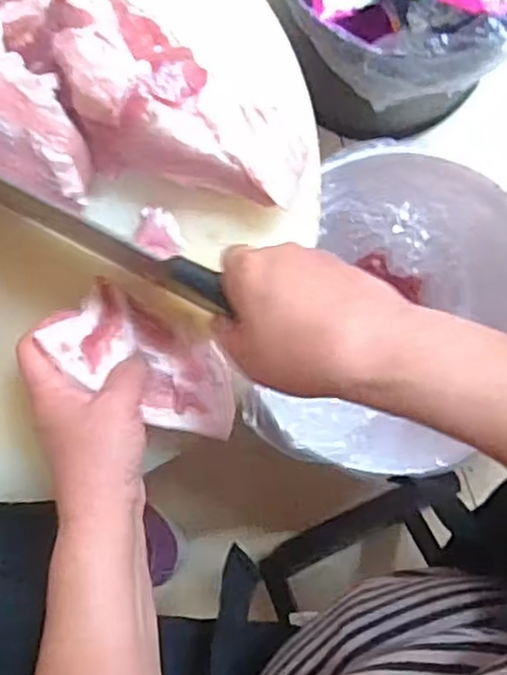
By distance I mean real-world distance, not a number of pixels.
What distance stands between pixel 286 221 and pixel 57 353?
162 millimetres

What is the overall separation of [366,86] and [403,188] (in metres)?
0.081

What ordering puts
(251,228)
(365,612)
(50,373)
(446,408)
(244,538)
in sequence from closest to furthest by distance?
(446,408) < (365,612) < (50,373) < (251,228) < (244,538)

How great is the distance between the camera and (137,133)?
432 mm

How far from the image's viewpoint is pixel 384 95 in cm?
55.7

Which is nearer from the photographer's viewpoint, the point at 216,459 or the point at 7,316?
the point at 7,316

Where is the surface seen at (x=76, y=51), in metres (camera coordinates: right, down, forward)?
(-0.098, -0.157, 0.411)

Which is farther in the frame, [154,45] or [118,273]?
[118,273]

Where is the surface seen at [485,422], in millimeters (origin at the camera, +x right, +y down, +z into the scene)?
(95, 35, 302)

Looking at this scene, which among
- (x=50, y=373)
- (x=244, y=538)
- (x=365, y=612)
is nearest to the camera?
(x=365, y=612)

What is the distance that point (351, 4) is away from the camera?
0.555 metres

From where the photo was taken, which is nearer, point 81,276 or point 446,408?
point 446,408

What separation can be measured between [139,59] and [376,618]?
1.084 feet

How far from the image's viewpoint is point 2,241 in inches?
19.18

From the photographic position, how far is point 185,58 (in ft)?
1.402

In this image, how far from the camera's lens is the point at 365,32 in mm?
570

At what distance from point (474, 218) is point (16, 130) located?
0.333m

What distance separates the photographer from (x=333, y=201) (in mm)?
576

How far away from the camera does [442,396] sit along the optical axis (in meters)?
0.306

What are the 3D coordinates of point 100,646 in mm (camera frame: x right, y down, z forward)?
(-80, 161, 376)

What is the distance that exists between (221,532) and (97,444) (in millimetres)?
411

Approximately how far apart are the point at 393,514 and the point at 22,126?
0.543 metres

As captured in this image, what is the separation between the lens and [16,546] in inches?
18.28
